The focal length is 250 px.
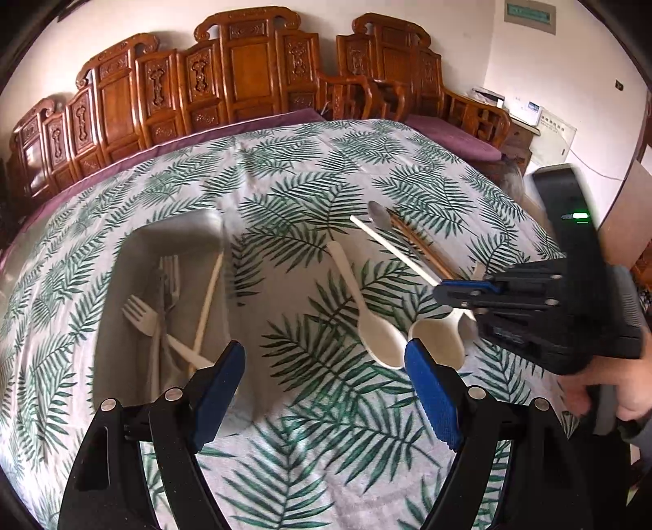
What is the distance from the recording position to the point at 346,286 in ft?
0.797

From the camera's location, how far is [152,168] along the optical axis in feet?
1.432

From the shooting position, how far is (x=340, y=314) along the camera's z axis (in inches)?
8.79

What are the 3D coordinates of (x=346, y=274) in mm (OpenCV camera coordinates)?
(21, -3, 251)

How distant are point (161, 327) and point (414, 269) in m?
0.264

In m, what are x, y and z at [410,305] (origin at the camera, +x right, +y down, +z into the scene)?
(0.081, 0.027, 0.231)

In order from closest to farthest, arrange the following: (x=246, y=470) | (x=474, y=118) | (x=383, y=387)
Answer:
1. (x=246, y=470)
2. (x=383, y=387)
3. (x=474, y=118)

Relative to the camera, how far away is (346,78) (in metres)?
0.712

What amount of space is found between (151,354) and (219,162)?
38.9cm

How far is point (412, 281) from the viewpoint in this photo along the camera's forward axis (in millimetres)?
250

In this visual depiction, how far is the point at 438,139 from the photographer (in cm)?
82.4

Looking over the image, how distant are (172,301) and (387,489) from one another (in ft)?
0.824

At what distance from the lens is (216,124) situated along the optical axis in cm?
96.3

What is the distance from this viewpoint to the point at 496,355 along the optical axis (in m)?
0.194

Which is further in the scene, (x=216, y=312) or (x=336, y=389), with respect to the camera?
(x=216, y=312)

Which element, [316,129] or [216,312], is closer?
[216,312]

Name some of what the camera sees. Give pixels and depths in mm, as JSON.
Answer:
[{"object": "forks", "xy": [143, 314], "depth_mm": 194}, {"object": "matching chopstick", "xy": [208, 298], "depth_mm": 222}]

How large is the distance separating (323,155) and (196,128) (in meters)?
0.935
